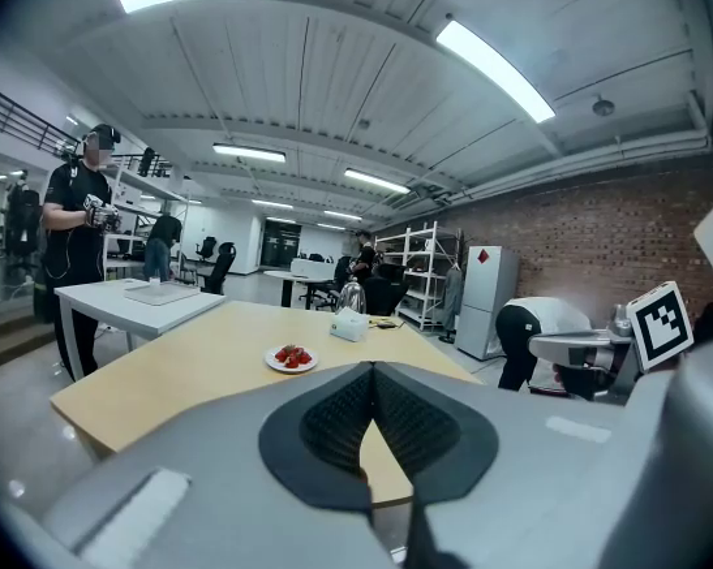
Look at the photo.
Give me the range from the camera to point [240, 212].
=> Roughly 4.71 metres from the viewpoint.
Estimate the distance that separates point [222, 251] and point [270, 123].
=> Roughly 1.90 metres.
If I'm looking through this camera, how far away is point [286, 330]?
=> It's about 0.78 metres away.
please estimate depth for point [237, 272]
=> About 4.89 metres.
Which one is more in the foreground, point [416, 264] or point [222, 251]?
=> Point [222, 251], I think.
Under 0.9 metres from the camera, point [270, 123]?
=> no
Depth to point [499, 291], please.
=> 2.12 metres, roughly.
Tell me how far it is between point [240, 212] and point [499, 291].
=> Somewhere around 5.93 metres.
